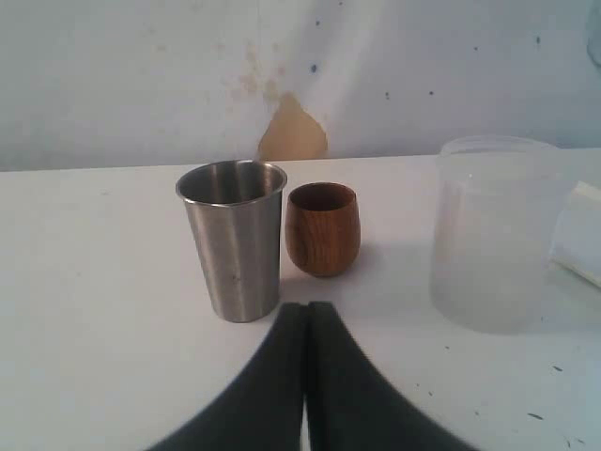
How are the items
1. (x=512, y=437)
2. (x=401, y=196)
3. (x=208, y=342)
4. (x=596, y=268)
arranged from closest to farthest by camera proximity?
(x=512, y=437), (x=208, y=342), (x=596, y=268), (x=401, y=196)

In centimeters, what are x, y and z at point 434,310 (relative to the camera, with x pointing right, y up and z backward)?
(12.1, -9.5, -41.5)

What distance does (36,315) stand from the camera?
0.425 metres

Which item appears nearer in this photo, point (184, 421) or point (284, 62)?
point (184, 421)

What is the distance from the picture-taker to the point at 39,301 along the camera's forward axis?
44.3 centimetres

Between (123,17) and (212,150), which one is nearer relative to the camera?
(123,17)

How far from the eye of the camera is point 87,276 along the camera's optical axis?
477 mm

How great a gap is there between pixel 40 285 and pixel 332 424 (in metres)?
0.480

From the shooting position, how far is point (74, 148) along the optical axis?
0.742 meters

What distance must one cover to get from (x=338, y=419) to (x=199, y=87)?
2.227 ft

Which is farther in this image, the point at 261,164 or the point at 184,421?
the point at 261,164

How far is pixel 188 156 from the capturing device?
75.4 centimetres

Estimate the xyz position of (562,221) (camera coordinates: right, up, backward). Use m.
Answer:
(0.305, -0.019, -0.542)

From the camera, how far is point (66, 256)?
51.0 centimetres

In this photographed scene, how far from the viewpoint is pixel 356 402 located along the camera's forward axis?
2.85 inches

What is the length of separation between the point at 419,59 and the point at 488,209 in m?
0.424

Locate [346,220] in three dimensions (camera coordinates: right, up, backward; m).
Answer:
(0.045, -0.015, -0.434)

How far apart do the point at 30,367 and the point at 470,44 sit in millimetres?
660

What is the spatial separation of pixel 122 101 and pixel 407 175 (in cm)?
44.2

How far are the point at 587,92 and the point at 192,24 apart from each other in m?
0.599

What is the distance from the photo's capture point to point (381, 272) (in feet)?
1.539

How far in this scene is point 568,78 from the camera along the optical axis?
70.4 centimetres

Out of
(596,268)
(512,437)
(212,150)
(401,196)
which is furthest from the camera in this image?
(212,150)
